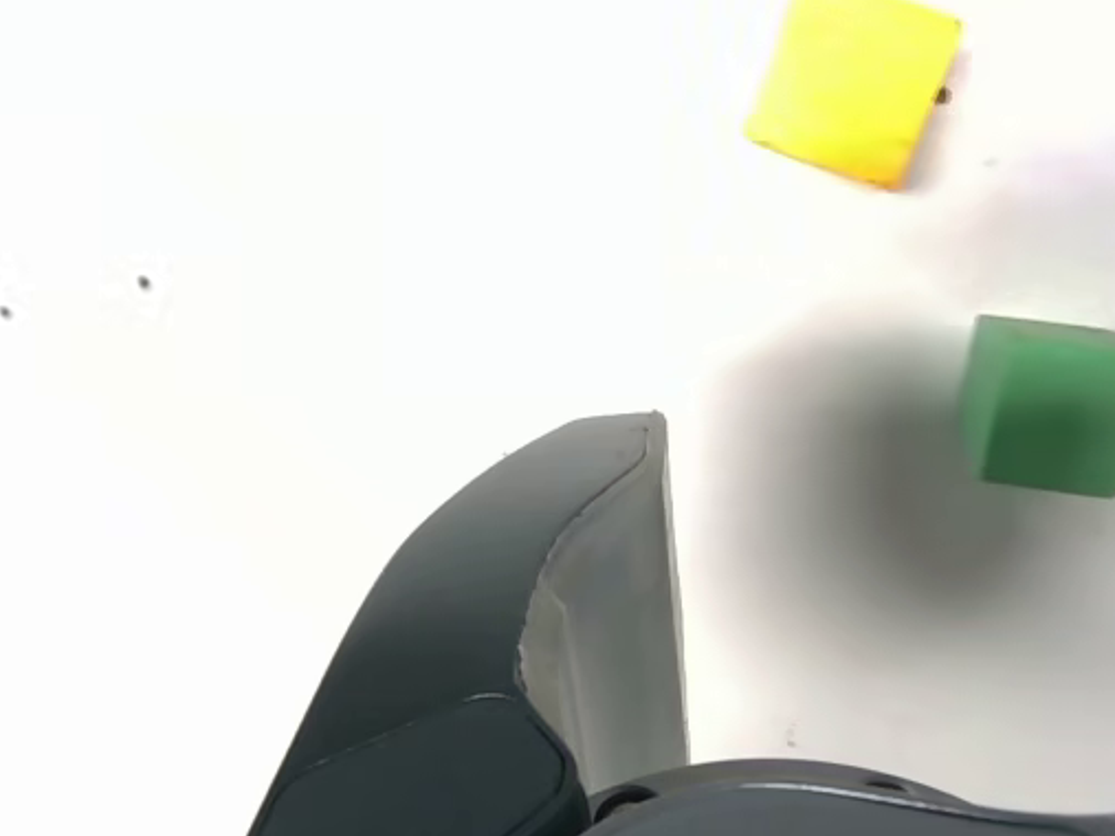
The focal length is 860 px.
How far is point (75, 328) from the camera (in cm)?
29.9
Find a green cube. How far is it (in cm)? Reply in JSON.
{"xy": [1061, 405], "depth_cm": 22.6}
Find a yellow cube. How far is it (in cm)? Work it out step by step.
Location: (852, 78)
Endpoints: (775, 50), (931, 109)
Size in pixels = sqrt((931 - 775)^2 + (109 - 50)^2) = 167 px
Actual size ≈ 4.0 cm
Depth = focal length * actual size / size in pixels = 860 * 4.0 / 167 = 20.6 cm
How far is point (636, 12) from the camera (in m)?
0.24
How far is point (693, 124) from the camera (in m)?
0.25
